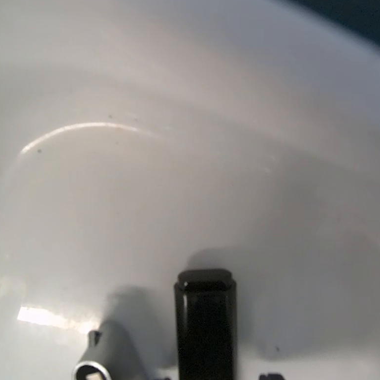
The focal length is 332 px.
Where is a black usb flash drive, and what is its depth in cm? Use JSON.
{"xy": [207, 344], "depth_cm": 8.7}
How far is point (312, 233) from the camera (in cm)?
10.0
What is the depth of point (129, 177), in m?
0.090
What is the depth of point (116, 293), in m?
0.100
